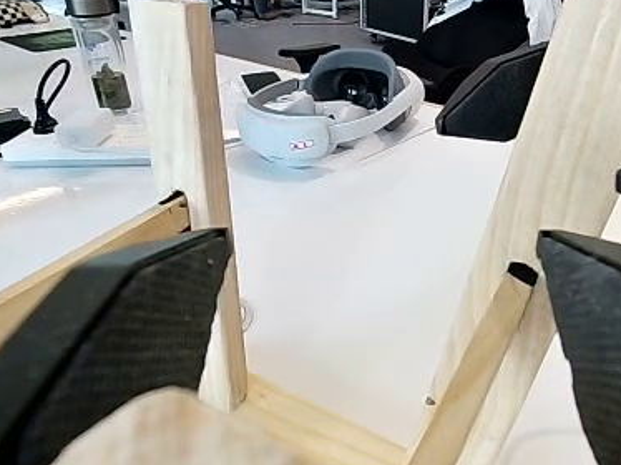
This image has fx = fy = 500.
Camera-to-pixel (125,422) range? I'd say 69 millimeters.
Camera-to-pixel (392,171) range? I'd say 622 millimeters.
Camera-to-pixel (198,108) range? I'd say 196 millimeters.
Camera-to-pixel (50,166) range? I'd say 699 millimeters.
Camera-to-pixel (30,215) range? I'd say 588 millimeters.
Camera-to-pixel (289,336) range? I'd say 385 millimeters.
Where along the depth axis is pixel (558,291), counting from the camera? It's roughly 86 millimeters from the lens.
